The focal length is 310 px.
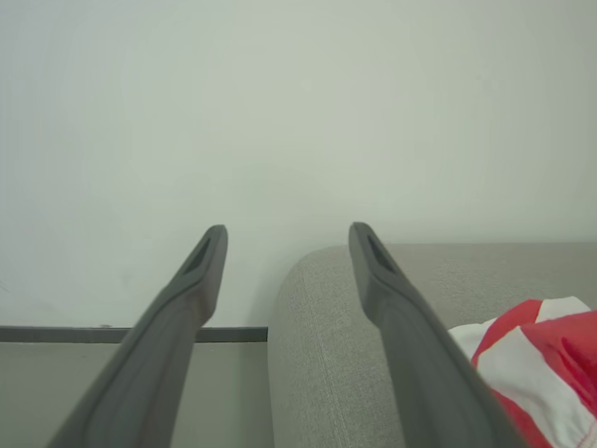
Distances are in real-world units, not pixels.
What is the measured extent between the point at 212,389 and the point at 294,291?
0.34 metres

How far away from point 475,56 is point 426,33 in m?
0.09

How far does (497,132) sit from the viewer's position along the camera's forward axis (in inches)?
20.34

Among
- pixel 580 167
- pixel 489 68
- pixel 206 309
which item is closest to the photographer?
pixel 206 309

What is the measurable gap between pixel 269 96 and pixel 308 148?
3.92 inches

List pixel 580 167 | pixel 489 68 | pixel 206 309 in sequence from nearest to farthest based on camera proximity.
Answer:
pixel 206 309 → pixel 489 68 → pixel 580 167

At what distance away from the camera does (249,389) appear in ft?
2.02

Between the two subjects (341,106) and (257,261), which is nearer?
(341,106)

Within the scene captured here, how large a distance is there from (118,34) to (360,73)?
1.092ft

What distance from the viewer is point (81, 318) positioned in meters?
0.61

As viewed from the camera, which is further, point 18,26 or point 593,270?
point 593,270

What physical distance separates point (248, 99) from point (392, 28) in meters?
0.22

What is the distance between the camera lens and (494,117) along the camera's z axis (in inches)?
19.77

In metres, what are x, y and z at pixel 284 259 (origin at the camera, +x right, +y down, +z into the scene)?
(-0.027, 0.068, 0.597)

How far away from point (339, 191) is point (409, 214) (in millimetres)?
143

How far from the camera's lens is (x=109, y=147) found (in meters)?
0.44

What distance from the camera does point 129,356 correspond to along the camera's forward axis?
0.06m

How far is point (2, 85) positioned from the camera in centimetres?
37.6

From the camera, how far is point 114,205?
493mm

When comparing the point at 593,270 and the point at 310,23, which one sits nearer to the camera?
the point at 310,23

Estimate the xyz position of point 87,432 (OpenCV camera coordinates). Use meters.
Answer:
(-0.035, 0.035, 0.047)

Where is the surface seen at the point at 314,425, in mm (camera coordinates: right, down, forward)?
(16, 190, 288)

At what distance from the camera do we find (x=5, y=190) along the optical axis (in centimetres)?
45.1
